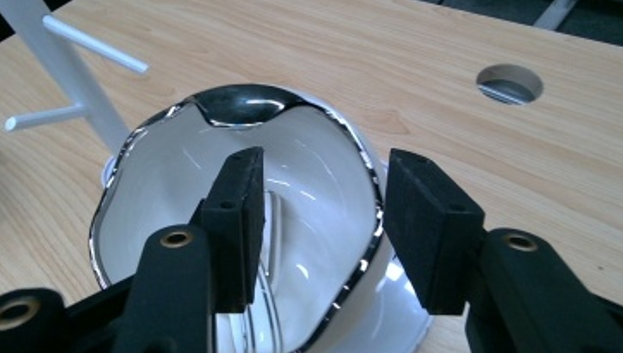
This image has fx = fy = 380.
Which of these two is further from the camera: the bowl at (190, 185), the spot at pixel (365, 272)?
=> bowl at (190, 185)
Which of these two is further from the camera: the spot at pixel (589, 338), the spot at pixel (302, 42)?
=> spot at pixel (302, 42)
Which of these two is further from the camera: the spot at pixel (98, 176), the spot at pixel (295, 229)?
=> spot at pixel (98, 176)
Which of these two is further from the camera: the spot at pixel (112, 23), the spot at pixel (181, 152)?
=> spot at pixel (112, 23)
How far do you reckon the bowl at (190, 185) is from the spot at pixel (181, 152)? (in cm) Just the number.
=> 2.4
How long would a straight line from the spot at pixel (589, 338) to the spot at pixel (302, 42) be? (in cm) Just the number.
=> 36.2
Give the 3D distance separating the spot at pixel (365, 272) and the spot at pixel (98, 176). (in cm) Just the number.
=> 25.6
